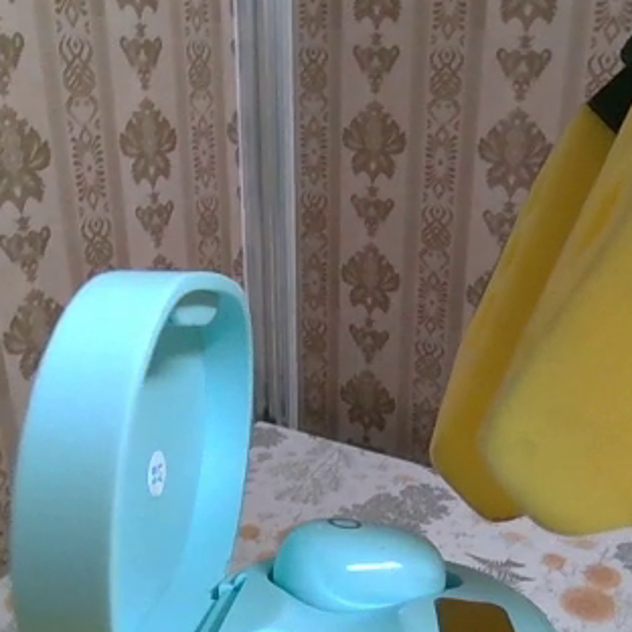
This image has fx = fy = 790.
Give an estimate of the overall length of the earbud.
2.0 centimeters
